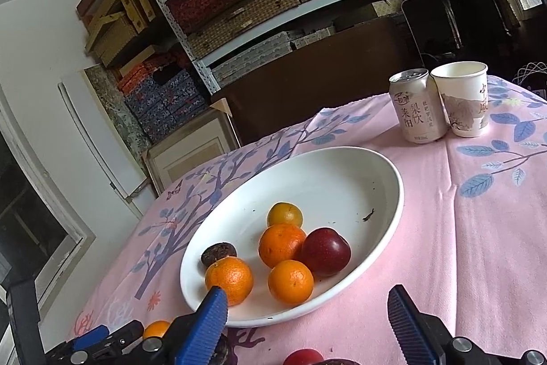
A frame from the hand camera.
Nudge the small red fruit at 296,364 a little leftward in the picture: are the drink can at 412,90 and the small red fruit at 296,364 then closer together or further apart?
Further apart
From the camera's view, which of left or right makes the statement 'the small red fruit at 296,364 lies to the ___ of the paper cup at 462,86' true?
Left
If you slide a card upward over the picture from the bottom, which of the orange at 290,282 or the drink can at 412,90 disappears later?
The drink can
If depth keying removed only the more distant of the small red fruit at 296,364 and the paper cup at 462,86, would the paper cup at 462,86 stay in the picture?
No
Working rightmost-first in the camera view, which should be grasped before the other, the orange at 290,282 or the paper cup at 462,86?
The paper cup
